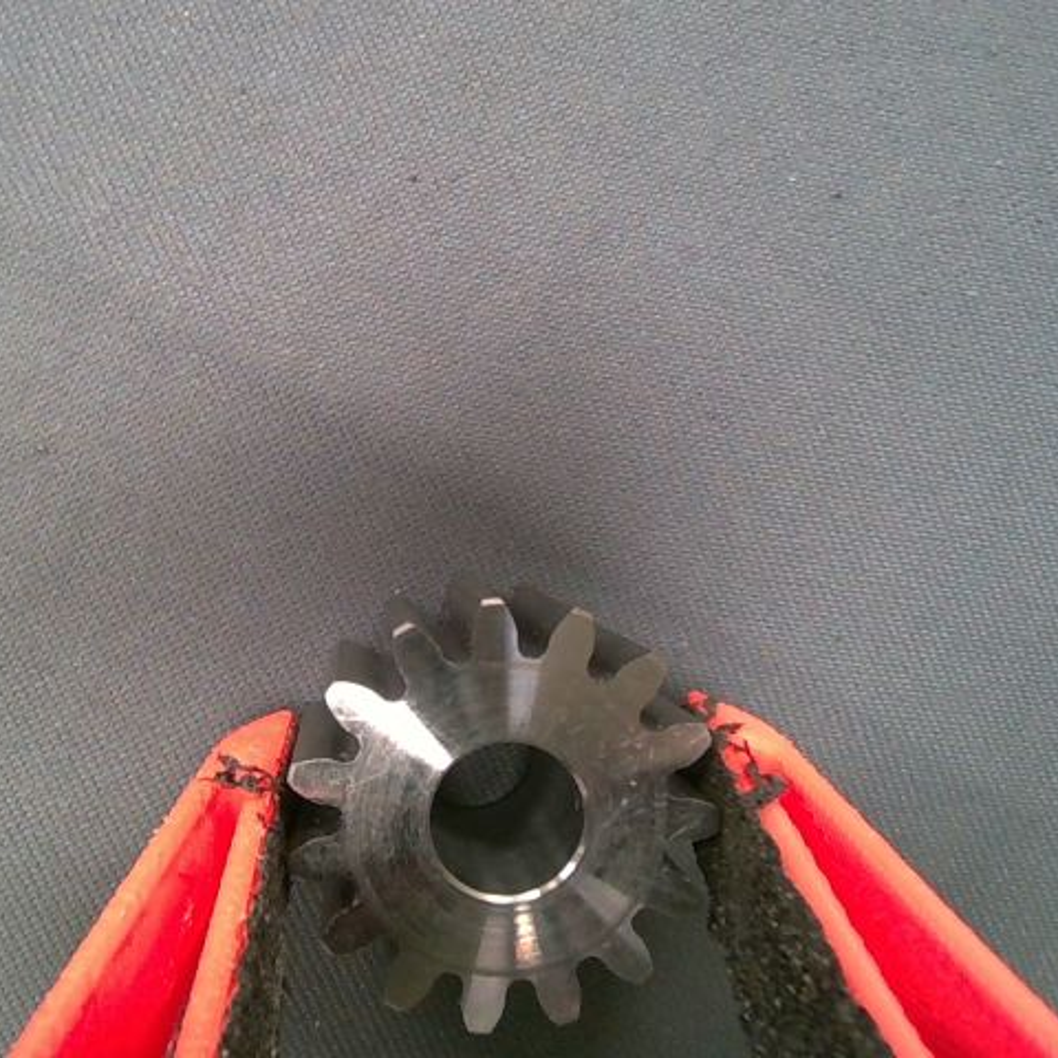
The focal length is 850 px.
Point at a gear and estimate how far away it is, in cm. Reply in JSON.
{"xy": [503, 876], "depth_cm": 8.0}
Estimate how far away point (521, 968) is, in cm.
7.8
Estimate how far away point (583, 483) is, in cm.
10.4
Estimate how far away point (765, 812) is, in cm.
7.6
